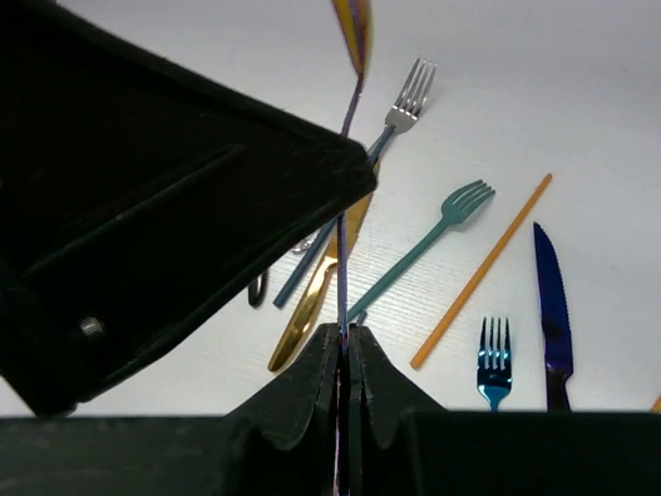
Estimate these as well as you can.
In this image, which is closer: the spot at pixel (398, 88) or the spot at pixel (575, 345)?
Answer:
the spot at pixel (575, 345)
How far back from the lens is the silver fork at pixel (409, 99)? I need it in mm.
Answer:
449 mm
Judging from the image, how far is the spot at pixel (567, 40) from the spot at pixel (460, 226)? I need it in mm.
Answer:
198 mm
Is the separation between the gold knife at pixel (311, 308) and the camera under 900 mm? Write 1 for yes and 0 for no.
Answer:
1
